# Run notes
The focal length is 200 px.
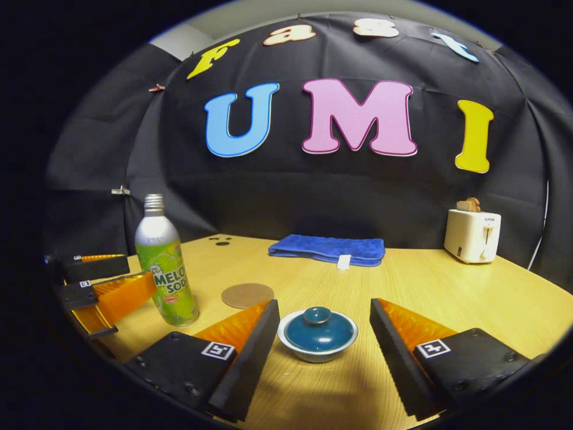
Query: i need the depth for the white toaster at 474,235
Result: 334 millimeters
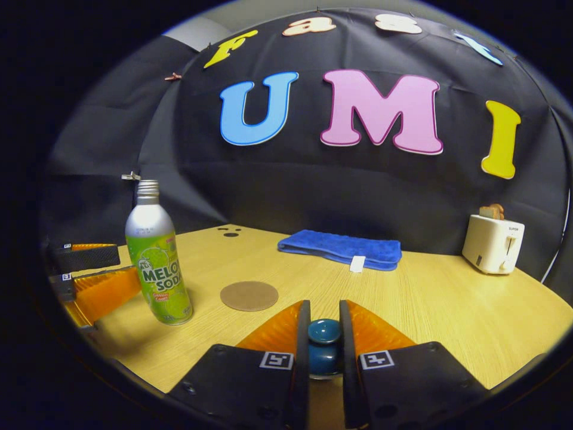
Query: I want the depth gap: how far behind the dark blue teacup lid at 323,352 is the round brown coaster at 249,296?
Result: 220 millimeters
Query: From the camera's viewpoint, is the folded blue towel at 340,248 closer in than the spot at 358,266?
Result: no
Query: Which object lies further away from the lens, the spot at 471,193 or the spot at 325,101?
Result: the spot at 325,101
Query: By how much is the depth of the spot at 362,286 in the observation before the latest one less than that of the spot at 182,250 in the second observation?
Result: 174 millimeters
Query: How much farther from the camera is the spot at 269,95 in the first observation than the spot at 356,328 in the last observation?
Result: 555 millimeters
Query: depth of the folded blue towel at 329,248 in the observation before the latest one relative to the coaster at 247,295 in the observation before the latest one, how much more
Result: 290 millimeters
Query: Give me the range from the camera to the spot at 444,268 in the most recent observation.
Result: 387 millimeters
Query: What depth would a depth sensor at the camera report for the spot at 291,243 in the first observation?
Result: 687 millimeters
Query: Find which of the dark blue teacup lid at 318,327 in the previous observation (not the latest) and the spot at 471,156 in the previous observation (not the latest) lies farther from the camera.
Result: the spot at 471,156 in the previous observation (not the latest)
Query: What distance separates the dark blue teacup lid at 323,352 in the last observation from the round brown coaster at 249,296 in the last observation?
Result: 245 millimeters
